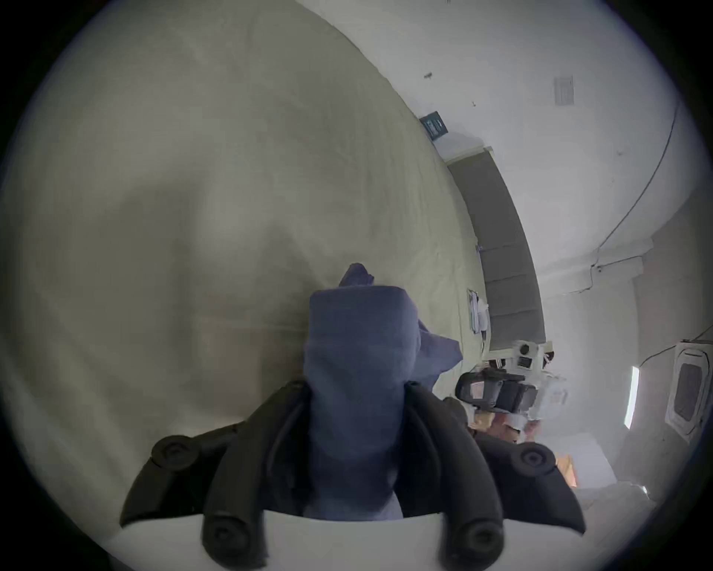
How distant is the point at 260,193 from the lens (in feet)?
0.38

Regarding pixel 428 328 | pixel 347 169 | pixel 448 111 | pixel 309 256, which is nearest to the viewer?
pixel 309 256

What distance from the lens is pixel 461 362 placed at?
18.36 inches

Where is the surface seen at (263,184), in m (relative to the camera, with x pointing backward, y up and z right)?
(-0.116, 0.065, -0.060)

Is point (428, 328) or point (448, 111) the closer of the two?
point (428, 328)

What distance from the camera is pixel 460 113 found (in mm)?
801

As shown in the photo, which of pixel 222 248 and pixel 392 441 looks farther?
pixel 222 248

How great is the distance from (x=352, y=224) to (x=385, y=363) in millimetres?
137

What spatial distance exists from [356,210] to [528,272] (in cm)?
99.0

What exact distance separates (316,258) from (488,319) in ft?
3.06

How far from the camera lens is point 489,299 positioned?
86.6 centimetres

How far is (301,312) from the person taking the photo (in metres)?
0.13

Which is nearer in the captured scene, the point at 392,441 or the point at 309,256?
the point at 392,441

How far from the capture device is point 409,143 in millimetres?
459

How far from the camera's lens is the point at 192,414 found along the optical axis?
6.4 centimetres

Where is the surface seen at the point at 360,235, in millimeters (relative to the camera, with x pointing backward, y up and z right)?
(-194, 48, 3)

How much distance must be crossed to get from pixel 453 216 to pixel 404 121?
1.234 ft

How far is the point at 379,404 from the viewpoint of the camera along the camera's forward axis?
3.08 inches

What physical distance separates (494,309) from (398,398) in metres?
0.99

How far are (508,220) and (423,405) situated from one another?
3.752 feet

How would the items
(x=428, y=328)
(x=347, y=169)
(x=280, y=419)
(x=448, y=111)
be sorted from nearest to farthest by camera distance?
(x=280, y=419), (x=347, y=169), (x=428, y=328), (x=448, y=111)

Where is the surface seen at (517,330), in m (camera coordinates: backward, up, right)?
(-0.771, -0.200, 0.731)

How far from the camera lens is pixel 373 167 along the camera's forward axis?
0.25 metres
